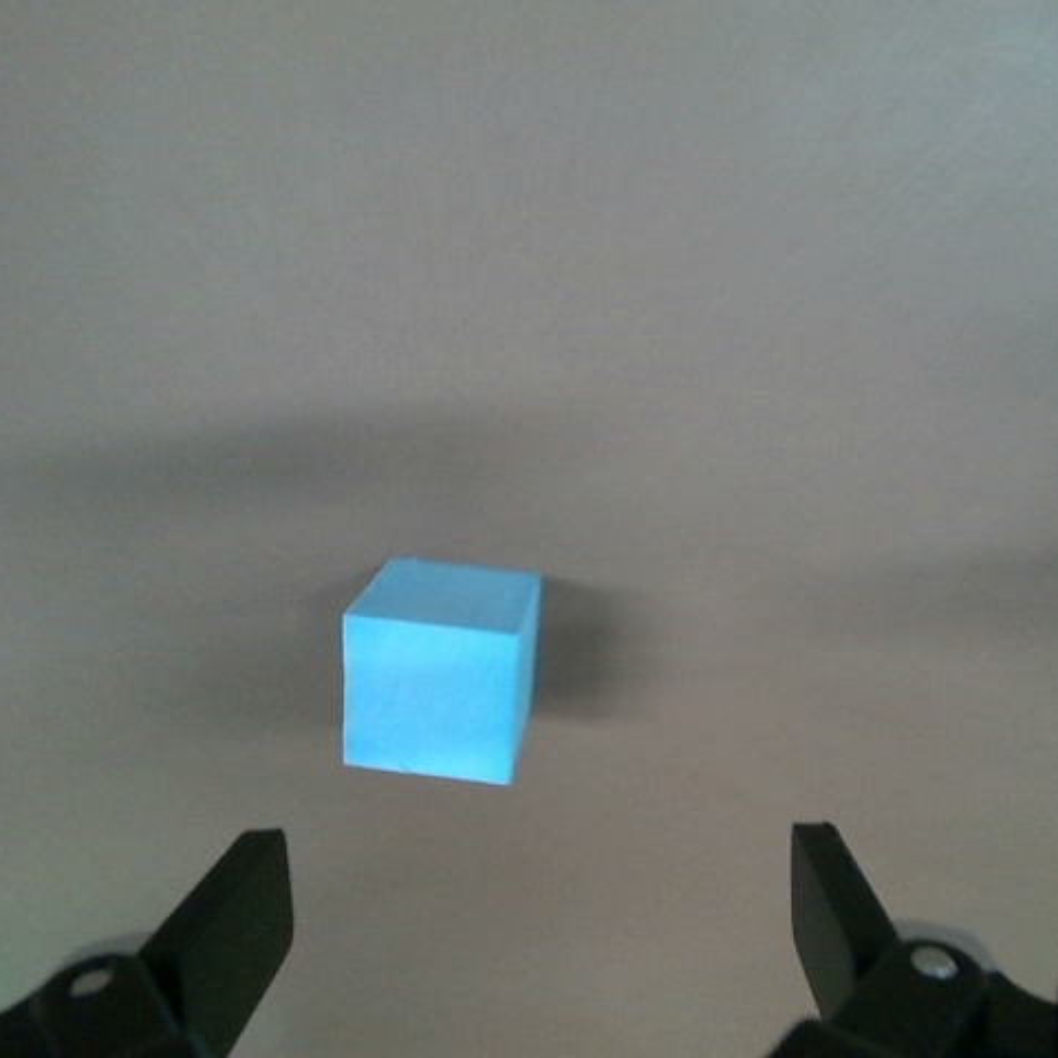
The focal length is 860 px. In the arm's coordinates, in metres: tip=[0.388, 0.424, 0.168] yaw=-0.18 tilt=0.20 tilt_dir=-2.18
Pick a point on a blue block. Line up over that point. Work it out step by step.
Blue block: at (435, 684)
Where the gripper would land: (605, 550)
Error right in the picture ~ -0.050 m
Error up in the picture ~ -0.021 m
Picture right, in the arm's axes = (cos(yaw), sin(yaw)) = (cos(-0.18), sin(-0.18)) = (0.984, -0.179)
Picture up, in the arm's axes = (-sin(yaw), cos(yaw)) = (0.179, 0.984)
Move = error right * picture right + error up * picture up = -0.050 * (0.984, -0.179) + (-0.021) * (0.179, 0.984) = (-0.053, -0.012) m
Target = tip + move = (0.388, 0.424) + (-0.053, -0.012) = (0.335, 0.412) m
Distance to move = sqrt((-0.053)**2 + (-0.012)**2) = 0.054 m
Lined up before the move (within 0.02 m)? 0.054 >= 0.02, so no
